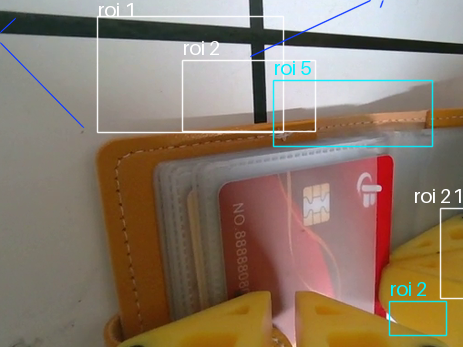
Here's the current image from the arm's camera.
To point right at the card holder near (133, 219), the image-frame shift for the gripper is up.
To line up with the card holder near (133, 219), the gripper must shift left.
